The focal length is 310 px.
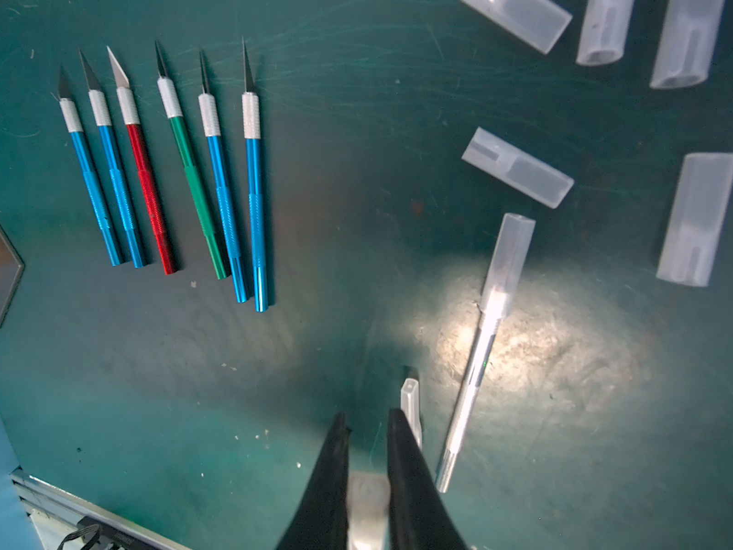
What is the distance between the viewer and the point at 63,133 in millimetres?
224

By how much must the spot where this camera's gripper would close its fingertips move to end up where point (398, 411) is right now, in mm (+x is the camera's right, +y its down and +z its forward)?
(11, -6, 0)

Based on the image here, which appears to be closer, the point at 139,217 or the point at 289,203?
the point at 289,203

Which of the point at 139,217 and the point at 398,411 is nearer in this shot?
the point at 398,411

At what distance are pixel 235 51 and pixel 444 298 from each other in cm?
16.0

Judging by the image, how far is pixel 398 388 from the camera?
6.87 inches

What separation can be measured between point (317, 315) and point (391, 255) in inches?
2.28

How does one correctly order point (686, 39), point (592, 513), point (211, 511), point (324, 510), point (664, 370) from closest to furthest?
point (324, 510)
point (686, 39)
point (664, 370)
point (592, 513)
point (211, 511)

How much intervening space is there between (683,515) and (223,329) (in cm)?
25.3

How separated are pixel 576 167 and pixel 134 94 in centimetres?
24.8

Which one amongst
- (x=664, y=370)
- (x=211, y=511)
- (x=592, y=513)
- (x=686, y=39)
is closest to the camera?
(x=686, y=39)

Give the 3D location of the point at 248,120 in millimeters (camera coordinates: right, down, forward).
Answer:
(-62, -76, 157)

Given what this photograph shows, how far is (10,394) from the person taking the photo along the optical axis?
39.3 cm

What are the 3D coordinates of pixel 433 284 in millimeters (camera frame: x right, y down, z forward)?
(32, 4, 151)

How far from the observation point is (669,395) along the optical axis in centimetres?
12.8

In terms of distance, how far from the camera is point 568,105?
113 millimetres

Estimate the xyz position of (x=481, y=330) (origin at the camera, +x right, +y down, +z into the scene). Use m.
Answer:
(0.053, 0.023, 0.143)

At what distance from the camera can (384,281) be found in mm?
160

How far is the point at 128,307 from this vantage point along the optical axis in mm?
249

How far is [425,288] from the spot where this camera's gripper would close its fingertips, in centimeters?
7.4

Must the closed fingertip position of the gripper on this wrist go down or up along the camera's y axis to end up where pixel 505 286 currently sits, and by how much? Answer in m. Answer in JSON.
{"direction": "up", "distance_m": 0.041}

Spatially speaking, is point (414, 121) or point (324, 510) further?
point (414, 121)

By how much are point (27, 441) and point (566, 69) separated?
2.170 feet

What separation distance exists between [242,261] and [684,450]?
0.228m

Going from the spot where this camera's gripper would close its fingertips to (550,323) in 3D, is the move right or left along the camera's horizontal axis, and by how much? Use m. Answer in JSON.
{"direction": "right", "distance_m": 0.081}

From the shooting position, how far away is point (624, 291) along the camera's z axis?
0.123 m

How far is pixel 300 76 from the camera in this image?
14.7cm
